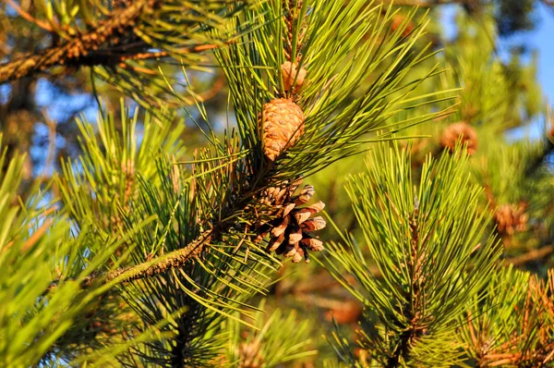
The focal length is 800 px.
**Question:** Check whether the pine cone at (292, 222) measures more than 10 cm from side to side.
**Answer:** No.

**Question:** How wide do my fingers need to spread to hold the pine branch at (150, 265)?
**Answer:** 1.0 cm.

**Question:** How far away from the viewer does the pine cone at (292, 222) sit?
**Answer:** 59.8 cm.

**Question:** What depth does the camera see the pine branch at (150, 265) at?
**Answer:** 56.7 cm.

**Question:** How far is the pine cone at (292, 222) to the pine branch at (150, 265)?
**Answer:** 11.0 cm.

